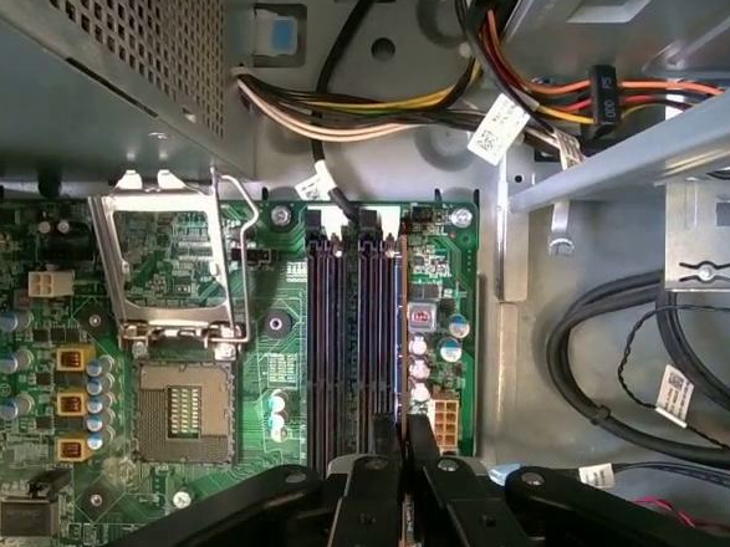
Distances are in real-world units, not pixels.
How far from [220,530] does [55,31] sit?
88mm

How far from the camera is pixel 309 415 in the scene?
0.195 meters

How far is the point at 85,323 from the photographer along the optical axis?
20.2 centimetres

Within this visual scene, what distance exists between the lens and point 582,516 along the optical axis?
0.300 ft

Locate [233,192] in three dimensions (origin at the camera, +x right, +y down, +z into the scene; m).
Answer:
(-0.055, -0.034, 0.204)

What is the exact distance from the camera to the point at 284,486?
0.097 m

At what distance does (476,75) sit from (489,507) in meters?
0.152

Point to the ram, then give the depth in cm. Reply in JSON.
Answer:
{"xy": [398, 335], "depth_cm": 19.2}

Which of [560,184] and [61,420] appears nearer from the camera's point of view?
[560,184]

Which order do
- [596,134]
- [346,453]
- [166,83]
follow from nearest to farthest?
[166,83] → [596,134] → [346,453]

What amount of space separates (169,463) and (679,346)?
0.205 meters

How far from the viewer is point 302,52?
207 mm

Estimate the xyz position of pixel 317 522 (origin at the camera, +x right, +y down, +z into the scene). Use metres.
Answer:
(-0.010, 0.051, 0.100)

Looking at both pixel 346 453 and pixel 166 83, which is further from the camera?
pixel 346 453

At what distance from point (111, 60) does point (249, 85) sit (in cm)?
9.1

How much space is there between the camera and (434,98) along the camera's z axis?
0.196 metres

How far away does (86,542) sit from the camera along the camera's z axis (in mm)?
204

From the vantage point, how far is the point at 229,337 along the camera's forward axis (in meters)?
0.197
